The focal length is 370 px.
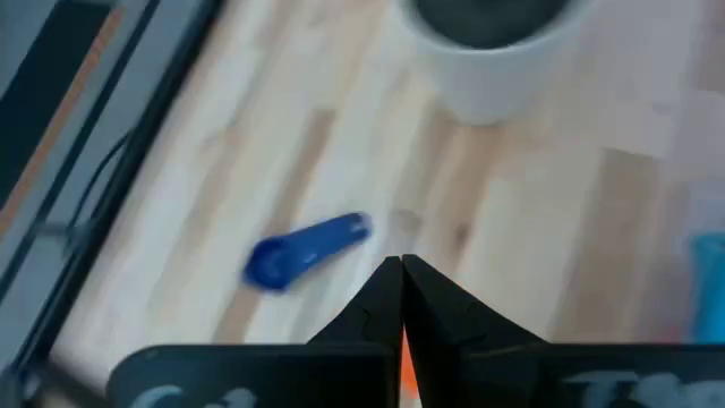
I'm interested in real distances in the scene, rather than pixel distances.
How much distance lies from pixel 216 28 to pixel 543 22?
41.5 centimetres

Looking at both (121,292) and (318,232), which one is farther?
(121,292)

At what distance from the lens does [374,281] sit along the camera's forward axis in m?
0.085

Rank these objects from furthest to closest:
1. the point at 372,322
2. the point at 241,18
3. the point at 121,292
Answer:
1. the point at 241,18
2. the point at 121,292
3. the point at 372,322

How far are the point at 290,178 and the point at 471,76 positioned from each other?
22.0cm

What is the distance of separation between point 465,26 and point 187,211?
0.348 metres

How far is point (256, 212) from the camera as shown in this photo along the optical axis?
401mm

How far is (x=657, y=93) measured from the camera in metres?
0.331

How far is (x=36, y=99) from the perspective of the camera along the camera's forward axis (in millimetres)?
500

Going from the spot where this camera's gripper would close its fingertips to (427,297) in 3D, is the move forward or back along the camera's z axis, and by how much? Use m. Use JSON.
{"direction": "back", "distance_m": 0.033}

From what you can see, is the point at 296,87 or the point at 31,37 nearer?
the point at 296,87

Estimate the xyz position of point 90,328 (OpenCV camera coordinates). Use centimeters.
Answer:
(-31.4, 13.7, 41.3)

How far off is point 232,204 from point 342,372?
0.404 meters

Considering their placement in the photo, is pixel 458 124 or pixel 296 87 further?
pixel 296 87

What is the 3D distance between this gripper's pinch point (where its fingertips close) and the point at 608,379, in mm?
75

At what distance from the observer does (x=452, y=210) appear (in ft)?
1.148

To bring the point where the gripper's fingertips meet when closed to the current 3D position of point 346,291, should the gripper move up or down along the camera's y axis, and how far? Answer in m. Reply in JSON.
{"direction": "down", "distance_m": 0.062}

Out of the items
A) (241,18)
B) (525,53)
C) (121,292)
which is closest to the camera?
(525,53)

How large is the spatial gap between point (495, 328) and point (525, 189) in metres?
0.304

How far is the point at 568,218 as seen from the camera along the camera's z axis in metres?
0.323

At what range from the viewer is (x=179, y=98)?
0.472m

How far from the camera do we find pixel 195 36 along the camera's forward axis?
477 millimetres

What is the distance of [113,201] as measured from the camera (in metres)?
0.443

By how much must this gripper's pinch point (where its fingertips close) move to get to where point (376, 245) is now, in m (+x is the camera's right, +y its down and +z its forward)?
(0.000, 0.018, 0.250)

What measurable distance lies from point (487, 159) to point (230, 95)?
316mm

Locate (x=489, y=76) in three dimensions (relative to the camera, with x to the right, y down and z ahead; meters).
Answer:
(0.087, -0.092, 0.257)

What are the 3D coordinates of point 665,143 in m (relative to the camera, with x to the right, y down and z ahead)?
(0.263, -0.056, 0.319)
